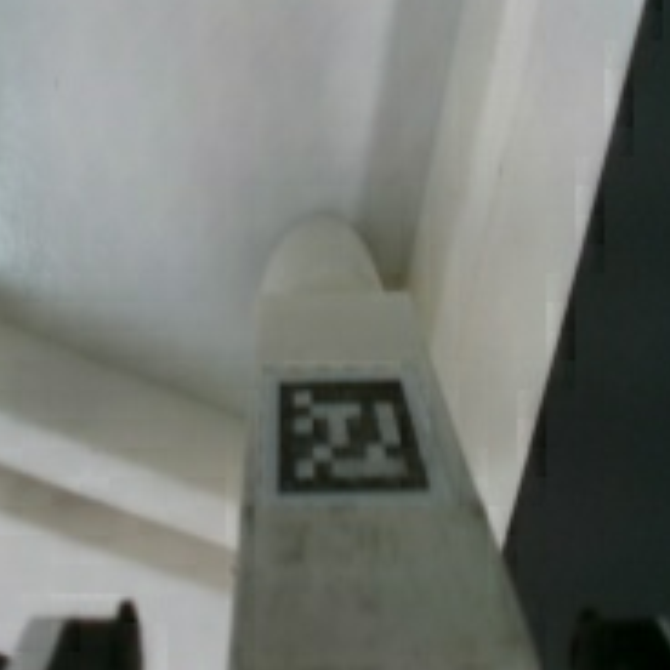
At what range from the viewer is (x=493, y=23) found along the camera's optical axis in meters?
0.116

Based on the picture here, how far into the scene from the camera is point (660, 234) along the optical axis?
0.510 ft

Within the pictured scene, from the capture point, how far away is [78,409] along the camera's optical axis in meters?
0.127

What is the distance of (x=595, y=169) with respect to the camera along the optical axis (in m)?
0.119

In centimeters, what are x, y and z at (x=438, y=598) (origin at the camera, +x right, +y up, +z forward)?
(1.2, -1.7, 6.5)

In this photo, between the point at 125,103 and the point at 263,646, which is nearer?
the point at 263,646

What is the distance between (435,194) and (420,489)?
65 millimetres

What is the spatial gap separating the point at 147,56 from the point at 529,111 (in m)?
0.083

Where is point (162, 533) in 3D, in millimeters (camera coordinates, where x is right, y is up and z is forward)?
(-38, -24, 125)

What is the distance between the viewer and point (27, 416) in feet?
0.394

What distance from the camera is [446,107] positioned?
0.137 m

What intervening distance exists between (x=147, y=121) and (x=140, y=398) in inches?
1.45

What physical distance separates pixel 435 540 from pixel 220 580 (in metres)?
0.071

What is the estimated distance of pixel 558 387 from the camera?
6.30 inches

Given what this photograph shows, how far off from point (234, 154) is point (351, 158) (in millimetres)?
28

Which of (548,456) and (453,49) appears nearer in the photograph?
(453,49)

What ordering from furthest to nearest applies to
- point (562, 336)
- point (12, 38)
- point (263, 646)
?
point (562, 336), point (12, 38), point (263, 646)

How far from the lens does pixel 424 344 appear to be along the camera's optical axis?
104 mm

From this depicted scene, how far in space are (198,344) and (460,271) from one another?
0.213 feet

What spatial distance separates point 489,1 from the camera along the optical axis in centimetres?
12.0

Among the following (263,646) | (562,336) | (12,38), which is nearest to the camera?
(263,646)

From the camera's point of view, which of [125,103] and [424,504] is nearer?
[424,504]

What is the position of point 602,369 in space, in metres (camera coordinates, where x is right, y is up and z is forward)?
(0.073, -0.005, 0.161)
